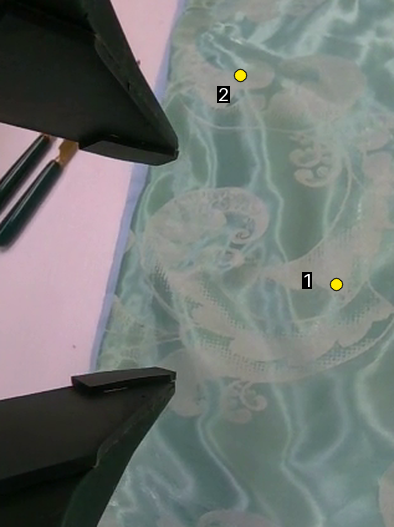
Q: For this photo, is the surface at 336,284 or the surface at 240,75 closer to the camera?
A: surface at 336,284
